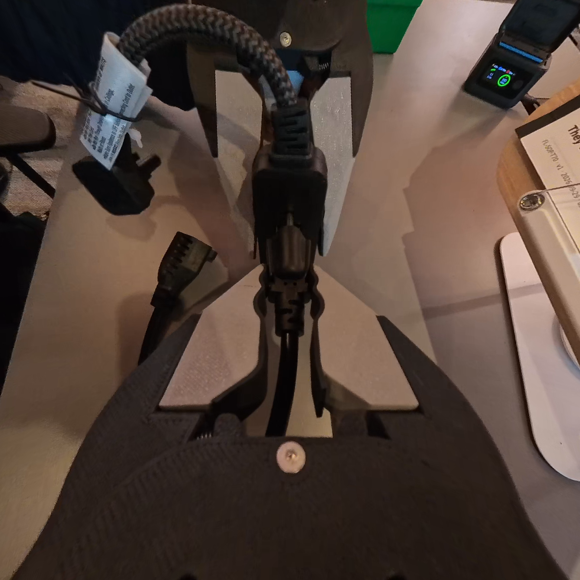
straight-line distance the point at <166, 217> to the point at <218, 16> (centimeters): 18.2
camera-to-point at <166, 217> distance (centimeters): 23.4
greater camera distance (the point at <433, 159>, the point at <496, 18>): point at <496, 18>
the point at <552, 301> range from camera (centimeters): 15.6
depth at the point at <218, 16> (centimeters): 8.0
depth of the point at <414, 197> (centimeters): 27.4
